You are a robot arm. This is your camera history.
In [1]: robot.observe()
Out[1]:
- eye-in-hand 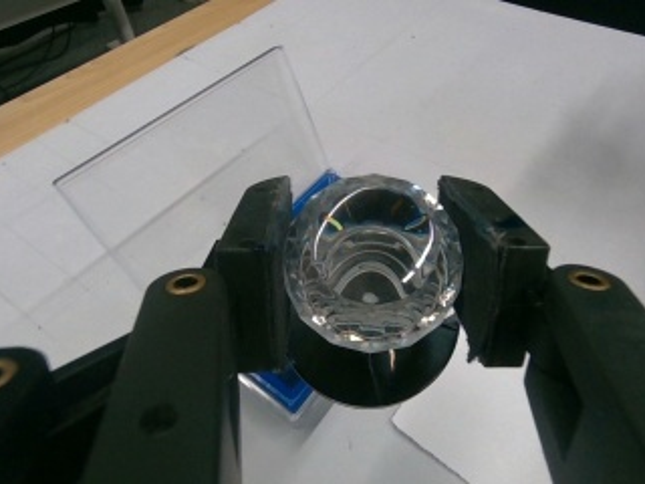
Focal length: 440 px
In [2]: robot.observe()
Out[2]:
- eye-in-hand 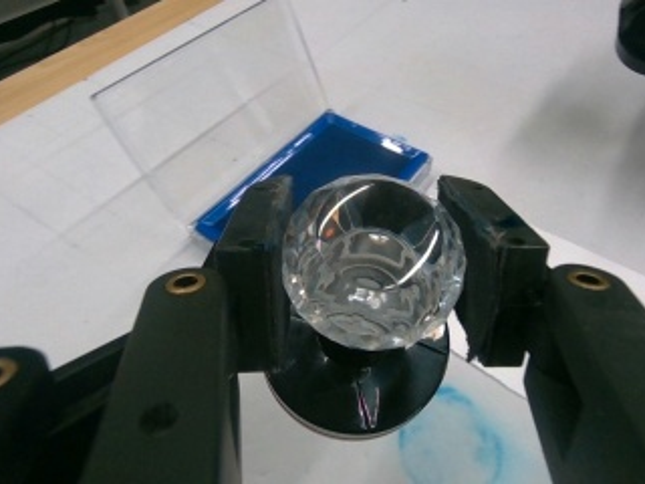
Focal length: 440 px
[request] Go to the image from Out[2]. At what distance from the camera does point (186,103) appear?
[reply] Roughly 9.8 inches.
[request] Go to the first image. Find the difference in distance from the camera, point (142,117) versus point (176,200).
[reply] Around 4.9 inches, I think.
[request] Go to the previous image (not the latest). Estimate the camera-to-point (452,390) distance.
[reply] 8.4 inches or so.
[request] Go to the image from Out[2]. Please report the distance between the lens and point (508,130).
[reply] Approximately 12.7 inches.
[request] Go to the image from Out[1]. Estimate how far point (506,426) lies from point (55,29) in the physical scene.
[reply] Roughly 79.7 inches in a straight line.
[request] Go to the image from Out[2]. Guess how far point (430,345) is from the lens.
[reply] 4.4 inches from the camera.
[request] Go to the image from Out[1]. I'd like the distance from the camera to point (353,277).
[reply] 3.8 inches from the camera.
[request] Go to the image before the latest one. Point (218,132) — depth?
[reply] Close to 9.3 inches.
